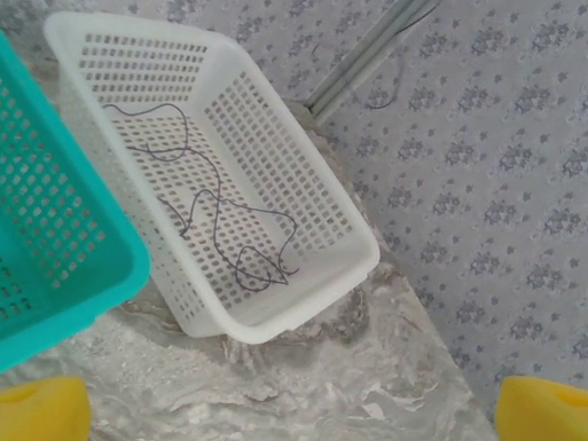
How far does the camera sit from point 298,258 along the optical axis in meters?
0.55

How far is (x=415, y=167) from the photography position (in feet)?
2.61

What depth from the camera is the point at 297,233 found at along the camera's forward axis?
55.2 cm

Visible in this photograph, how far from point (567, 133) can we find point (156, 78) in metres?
0.56

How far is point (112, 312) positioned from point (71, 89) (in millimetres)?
195

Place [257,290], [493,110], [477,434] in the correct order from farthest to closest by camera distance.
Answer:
[493,110], [477,434], [257,290]

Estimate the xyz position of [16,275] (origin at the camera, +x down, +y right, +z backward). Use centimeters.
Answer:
(4.4, -22.3, -35.3)

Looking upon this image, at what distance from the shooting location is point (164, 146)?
539 millimetres

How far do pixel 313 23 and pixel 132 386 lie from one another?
582 millimetres

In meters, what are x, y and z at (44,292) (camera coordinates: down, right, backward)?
(0.059, -0.203, -0.357)

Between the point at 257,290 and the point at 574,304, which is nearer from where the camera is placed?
the point at 257,290

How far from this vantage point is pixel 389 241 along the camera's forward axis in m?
0.84

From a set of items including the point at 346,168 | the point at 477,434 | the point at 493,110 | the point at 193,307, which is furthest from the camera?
the point at 346,168

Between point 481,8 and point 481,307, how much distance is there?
0.47m

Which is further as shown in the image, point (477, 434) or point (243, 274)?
point (477, 434)

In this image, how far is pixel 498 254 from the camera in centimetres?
71.5

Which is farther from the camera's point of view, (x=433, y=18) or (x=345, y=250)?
(x=433, y=18)

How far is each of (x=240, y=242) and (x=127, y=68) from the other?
9.06 inches

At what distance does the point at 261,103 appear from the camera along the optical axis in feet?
1.86

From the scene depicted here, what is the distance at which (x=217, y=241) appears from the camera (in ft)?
1.67

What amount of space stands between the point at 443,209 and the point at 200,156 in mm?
425

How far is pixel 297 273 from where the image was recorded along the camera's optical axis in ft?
1.79

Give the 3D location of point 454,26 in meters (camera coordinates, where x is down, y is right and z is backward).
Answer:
(-0.311, 0.257, -0.731)
